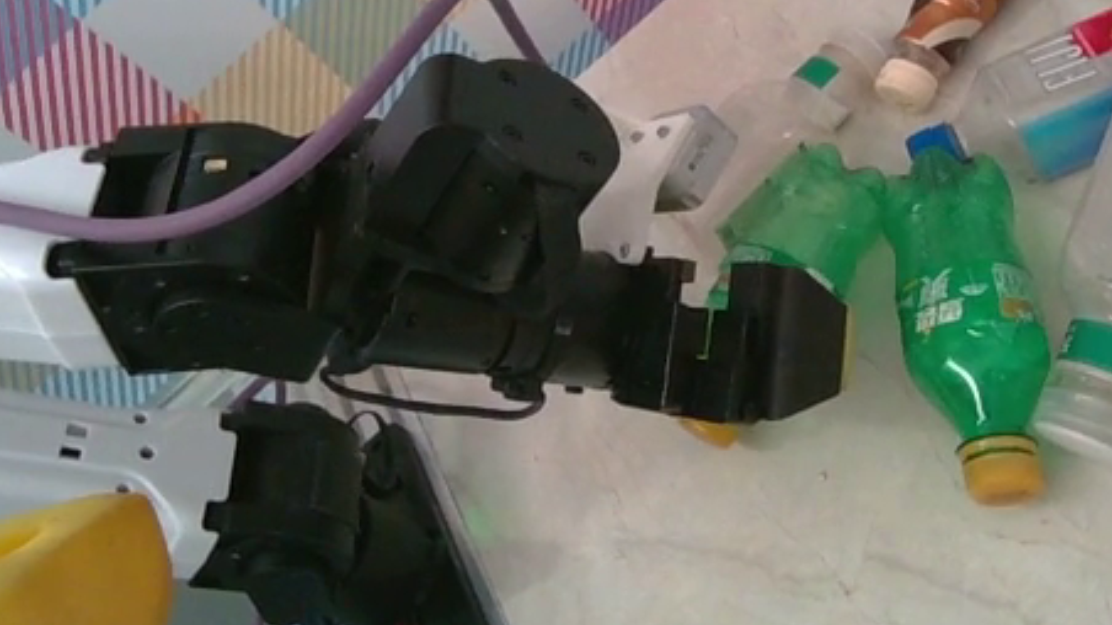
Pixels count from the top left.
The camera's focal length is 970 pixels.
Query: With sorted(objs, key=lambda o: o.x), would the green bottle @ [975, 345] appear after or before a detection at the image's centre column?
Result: after
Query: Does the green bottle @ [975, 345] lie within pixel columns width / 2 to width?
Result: yes
